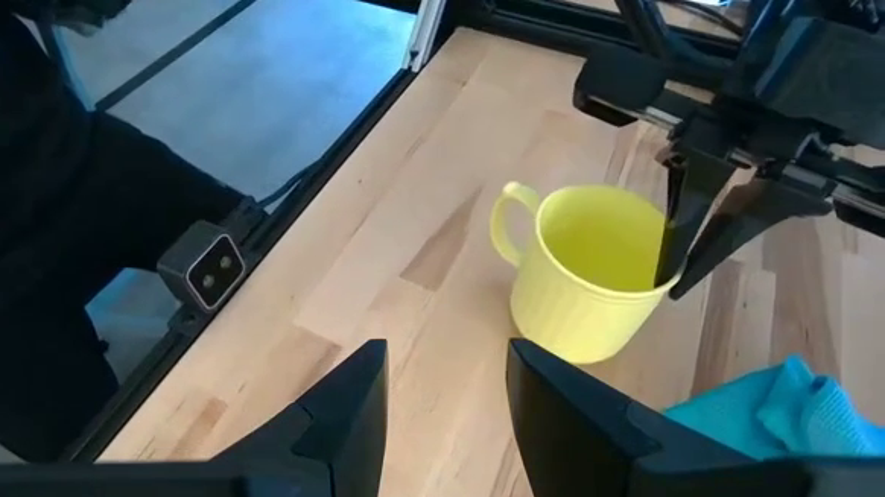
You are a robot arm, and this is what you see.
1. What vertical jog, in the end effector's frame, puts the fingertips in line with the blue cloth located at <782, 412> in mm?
Move 123 mm down.
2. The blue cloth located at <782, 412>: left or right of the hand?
My answer: right.
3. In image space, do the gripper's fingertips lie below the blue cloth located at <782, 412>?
No.
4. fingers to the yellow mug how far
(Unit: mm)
Around 177 mm to the yellow mug.
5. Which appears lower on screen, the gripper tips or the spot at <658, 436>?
In the picture, the spot at <658, 436> appears lower than the gripper tips.
